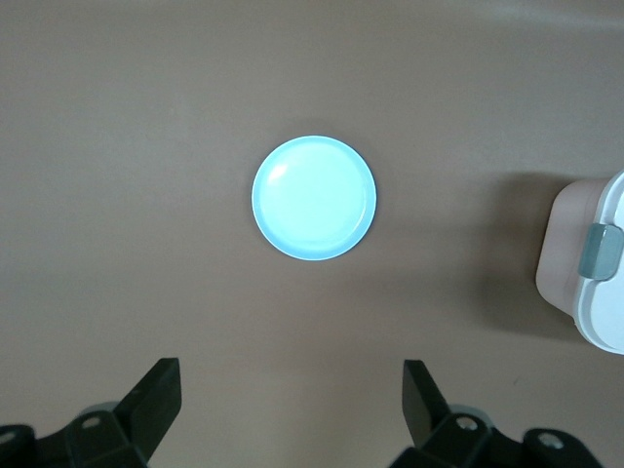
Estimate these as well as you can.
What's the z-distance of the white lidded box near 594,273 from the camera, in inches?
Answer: 17.3 inches
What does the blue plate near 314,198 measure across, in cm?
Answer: 18.6 centimetres
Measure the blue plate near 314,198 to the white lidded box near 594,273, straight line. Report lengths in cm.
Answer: 37.1 centimetres
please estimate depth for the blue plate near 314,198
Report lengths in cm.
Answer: 57.9 centimetres
